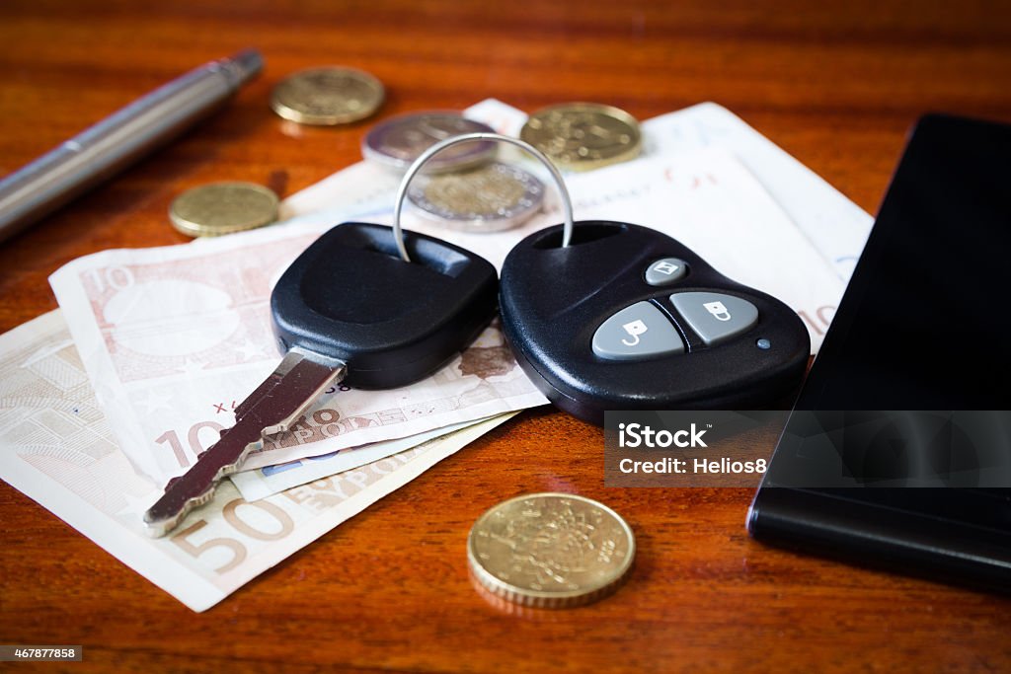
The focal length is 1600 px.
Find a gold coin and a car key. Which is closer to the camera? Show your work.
Gold coin: at (550, 550), depth ≈ 22.3 cm
Car key: at (347, 337), depth ≈ 24.7 cm
Depths: 22.3 < 24.7
Closer: gold coin
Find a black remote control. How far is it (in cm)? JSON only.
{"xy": [642, 325], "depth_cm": 24.2}
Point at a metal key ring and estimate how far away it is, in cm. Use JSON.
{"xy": [468, 139], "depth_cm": 26.2}
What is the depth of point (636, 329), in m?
0.242
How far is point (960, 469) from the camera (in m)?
0.231
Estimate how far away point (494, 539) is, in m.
0.226
